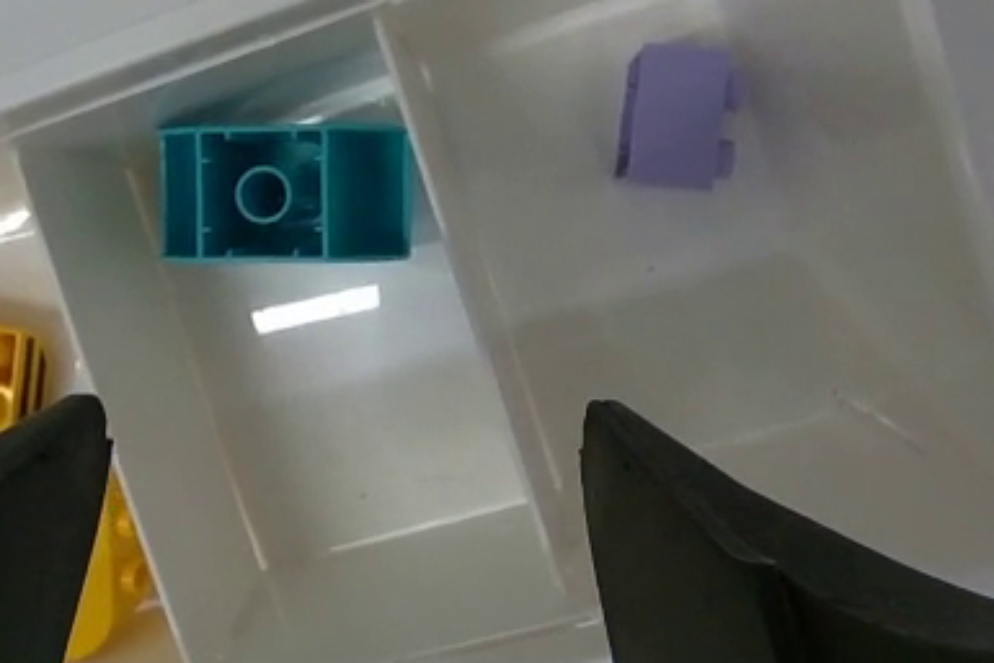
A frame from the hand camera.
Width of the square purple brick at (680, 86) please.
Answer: Close to 2.3 cm.
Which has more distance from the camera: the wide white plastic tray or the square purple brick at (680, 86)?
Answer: The wide white plastic tray is farther.
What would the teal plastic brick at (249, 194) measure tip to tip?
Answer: I'd put the teal plastic brick at (249, 194) at 6.2 cm.
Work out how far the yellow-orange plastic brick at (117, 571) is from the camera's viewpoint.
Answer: The depth is 26.6 cm.
